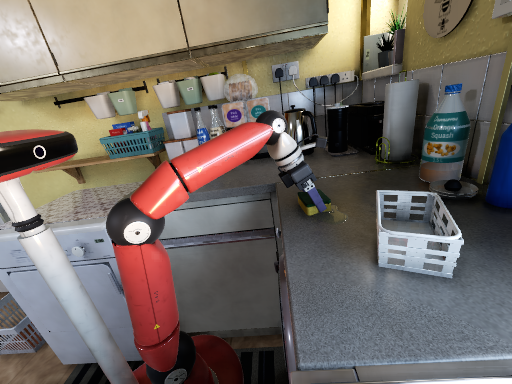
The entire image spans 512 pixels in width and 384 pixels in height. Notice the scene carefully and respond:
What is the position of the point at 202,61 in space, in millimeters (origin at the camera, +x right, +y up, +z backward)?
(-257, 628, -1074)

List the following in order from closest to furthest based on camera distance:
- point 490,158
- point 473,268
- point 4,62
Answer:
point 473,268, point 490,158, point 4,62

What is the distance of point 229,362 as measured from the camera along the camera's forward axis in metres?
0.696

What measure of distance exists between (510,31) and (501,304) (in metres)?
0.587

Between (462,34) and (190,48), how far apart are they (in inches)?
35.92

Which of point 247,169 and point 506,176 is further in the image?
point 247,169

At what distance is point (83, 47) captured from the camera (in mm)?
954

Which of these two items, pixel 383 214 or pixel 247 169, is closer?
pixel 383 214

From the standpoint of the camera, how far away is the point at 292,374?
249 millimetres

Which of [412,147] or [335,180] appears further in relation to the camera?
[412,147]

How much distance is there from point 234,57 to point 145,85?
57.1 cm

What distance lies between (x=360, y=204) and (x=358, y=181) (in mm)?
166

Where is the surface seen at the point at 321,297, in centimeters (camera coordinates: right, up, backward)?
(9.9, -15.9, -33.6)

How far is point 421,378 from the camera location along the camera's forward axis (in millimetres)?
229

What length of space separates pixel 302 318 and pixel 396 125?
738mm

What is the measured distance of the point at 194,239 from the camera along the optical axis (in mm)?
986

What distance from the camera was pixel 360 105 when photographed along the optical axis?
3.481 feet

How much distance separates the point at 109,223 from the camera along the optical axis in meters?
0.391

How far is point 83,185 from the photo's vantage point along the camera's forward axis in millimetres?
1558

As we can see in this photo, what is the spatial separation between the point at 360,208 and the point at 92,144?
162.5 centimetres

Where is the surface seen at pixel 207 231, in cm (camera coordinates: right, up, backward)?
(-20.7, -16.9, -95.3)

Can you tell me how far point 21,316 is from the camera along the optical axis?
1.644m

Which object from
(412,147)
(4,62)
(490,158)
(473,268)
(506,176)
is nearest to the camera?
(473,268)
